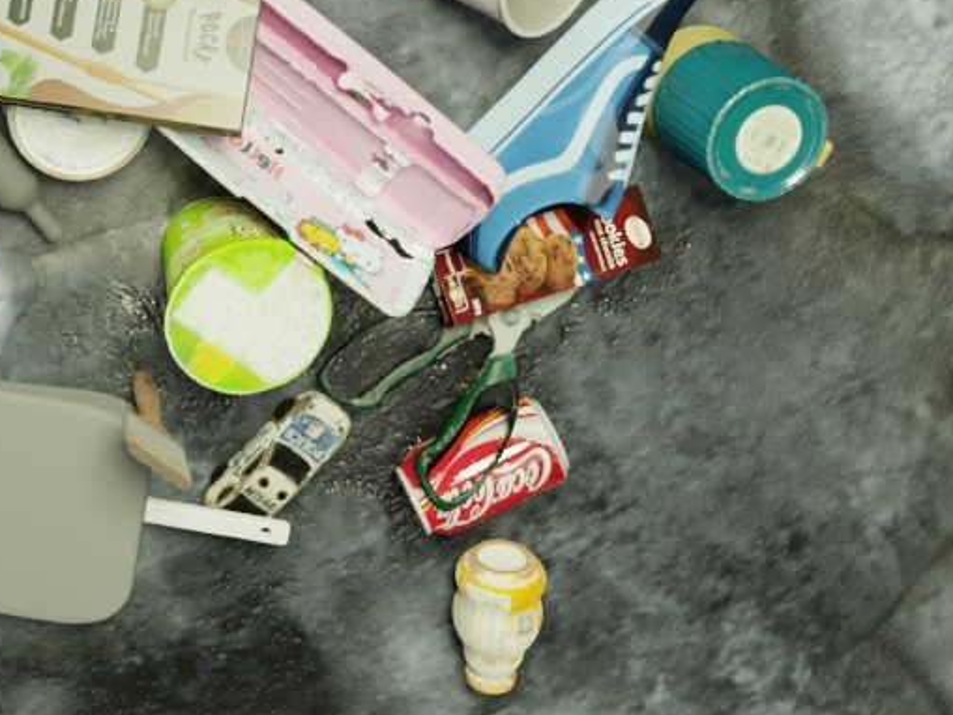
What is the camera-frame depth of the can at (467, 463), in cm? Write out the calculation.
Edge pixels: (409, 503), (556, 429)
True span across the view ≈ 11.1 cm
Span in the image = sqrt((556 - 409)^2 + (503 - 429)^2) = 165 px
Focal length ≈ 1720 px
Depth = focal length * true span / span in the image = 1720 * 11.1 / 165 = 115.7 cm
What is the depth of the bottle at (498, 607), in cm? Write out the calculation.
Edge pixels: (504, 538), (488, 695)
True span across the view ≈ 11.1 cm
Span in the image = sqrt((504 - 488)^2 + (695 - 538)^2) = 158 px
Depth = focal length * true span / span in the image = 1720 * 11.1 / 158 = 120.8 cm
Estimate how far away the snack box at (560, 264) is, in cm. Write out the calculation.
Edge pixels: (435, 287), (650, 221)
True span across the view ≈ 14.4 cm
Span in the image = sqrt((650 - 435)^2 + (287 - 221)^2) = 225 px
Depth = focal length * true span / span in the image = 1720 * 14.4 / 225 = 110.1 cm
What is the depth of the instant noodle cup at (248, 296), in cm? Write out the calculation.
Edge pixels: (234, 199), (234, 395)
True span across the view ≈ 11.8 cm
Span in the image = 395 - 199 = 196 px
Depth = focal length * true span / span in the image = 1720 * 11.8 / 196 = 103.6 cm
